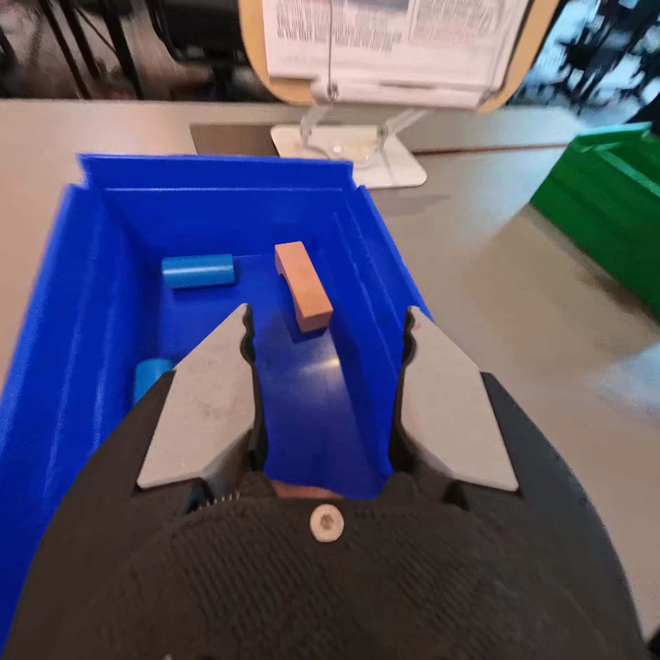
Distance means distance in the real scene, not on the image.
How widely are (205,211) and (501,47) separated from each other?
0.373 meters

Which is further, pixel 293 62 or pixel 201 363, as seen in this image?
pixel 293 62

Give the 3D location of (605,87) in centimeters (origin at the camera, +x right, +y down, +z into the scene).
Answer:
(329.3, -289.8, 330.9)

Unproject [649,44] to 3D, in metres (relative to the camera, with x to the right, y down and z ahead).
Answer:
(3.659, -3.277, 3.175)

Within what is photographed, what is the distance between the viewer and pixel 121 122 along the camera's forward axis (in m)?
0.391

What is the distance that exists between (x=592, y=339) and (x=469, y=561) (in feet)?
1.356

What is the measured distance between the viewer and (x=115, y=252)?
0.216m

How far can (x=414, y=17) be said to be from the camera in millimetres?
264

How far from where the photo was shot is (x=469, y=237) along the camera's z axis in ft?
1.297

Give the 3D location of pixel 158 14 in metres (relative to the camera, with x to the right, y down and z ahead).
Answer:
(-0.797, -1.471, 1.290)

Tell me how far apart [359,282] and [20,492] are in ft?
0.766

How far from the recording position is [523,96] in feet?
9.857

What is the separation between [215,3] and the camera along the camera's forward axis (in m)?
1.280

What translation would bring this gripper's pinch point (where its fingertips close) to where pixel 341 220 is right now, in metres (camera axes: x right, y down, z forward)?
(0.012, -0.096, 0.126)

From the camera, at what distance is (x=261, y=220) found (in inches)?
10.91

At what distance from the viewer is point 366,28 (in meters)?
0.256

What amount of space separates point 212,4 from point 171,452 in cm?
201.3

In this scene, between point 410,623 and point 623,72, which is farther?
point 623,72

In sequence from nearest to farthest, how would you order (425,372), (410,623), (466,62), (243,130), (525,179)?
(410,623) < (425,372) < (466,62) < (243,130) < (525,179)

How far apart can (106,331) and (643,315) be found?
23.68 inches

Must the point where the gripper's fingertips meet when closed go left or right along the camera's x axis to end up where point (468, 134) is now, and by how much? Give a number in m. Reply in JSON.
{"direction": "right", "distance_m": 0.284}

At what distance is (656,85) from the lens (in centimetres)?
326.3

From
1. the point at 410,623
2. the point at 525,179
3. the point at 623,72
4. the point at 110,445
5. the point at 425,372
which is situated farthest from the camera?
the point at 623,72

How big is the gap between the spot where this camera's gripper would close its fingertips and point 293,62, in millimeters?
252

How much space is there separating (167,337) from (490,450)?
25.5 cm

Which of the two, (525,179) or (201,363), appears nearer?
(201,363)

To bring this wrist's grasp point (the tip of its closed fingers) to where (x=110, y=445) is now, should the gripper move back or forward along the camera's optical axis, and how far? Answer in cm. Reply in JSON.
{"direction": "back", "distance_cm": 8.6}
